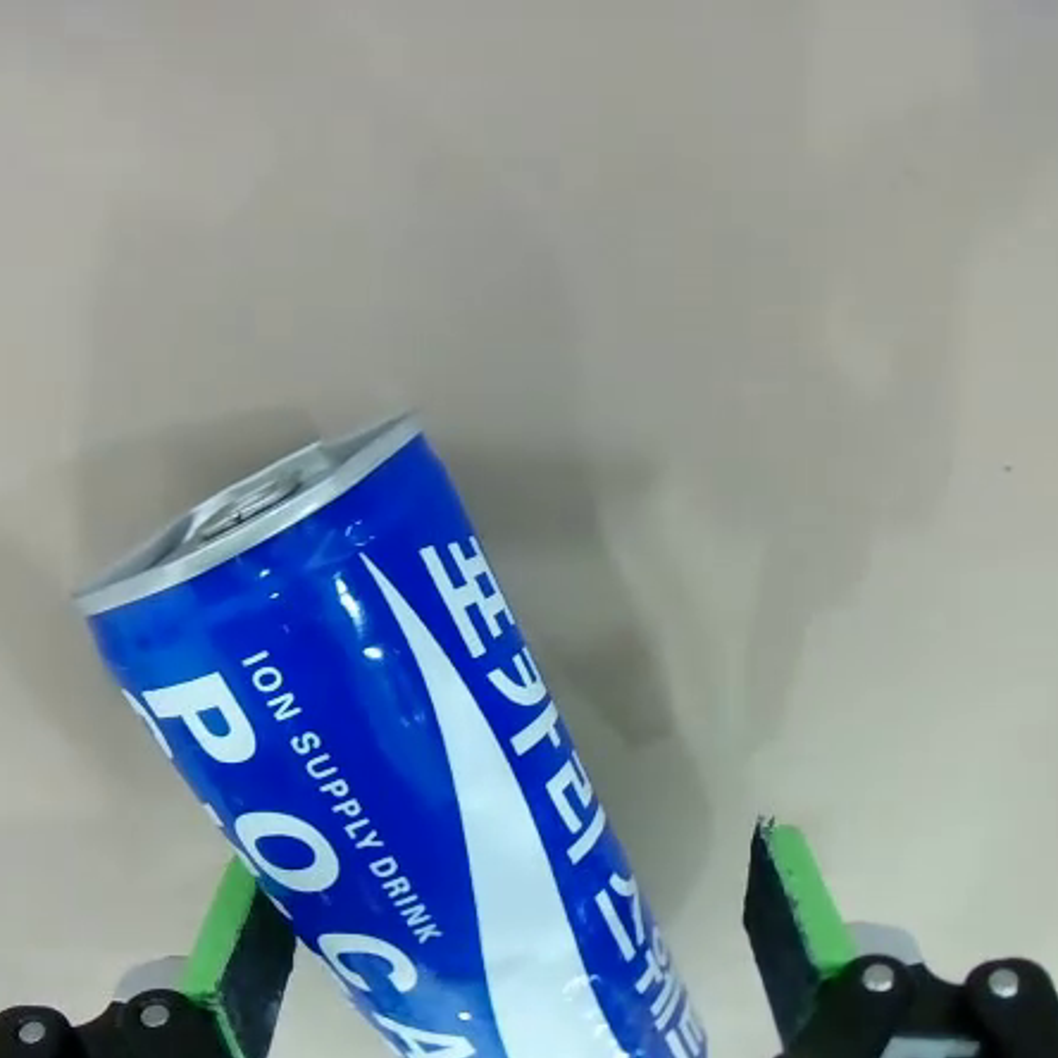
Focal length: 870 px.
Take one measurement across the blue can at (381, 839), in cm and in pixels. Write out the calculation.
Physical span ≈ 5.1 cm
Edges: (270, 896), (572, 744)
Apparent span = √((572 - 270)² + (896 - 744)²) = 338 px
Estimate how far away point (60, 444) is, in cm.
12.8
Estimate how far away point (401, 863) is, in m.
0.116
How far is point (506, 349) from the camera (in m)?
0.132
